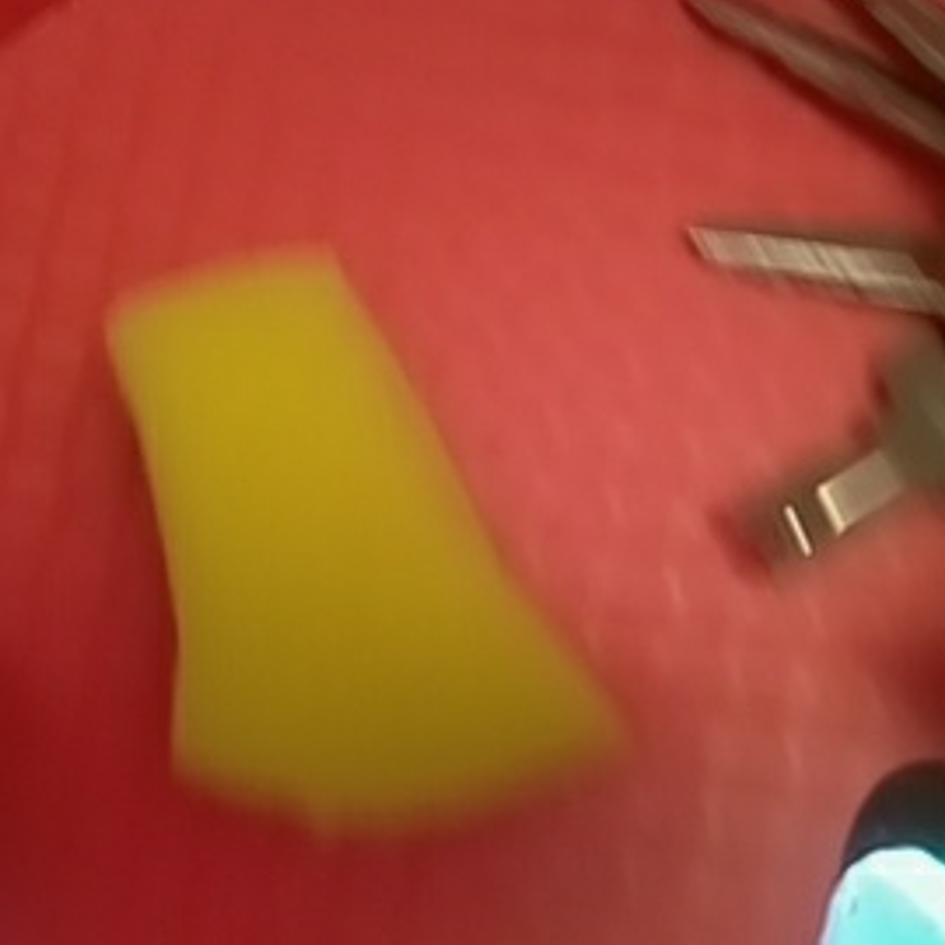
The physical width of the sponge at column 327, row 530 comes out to 32mm.
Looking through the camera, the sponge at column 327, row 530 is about 109mm away.
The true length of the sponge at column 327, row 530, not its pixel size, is 57mm.
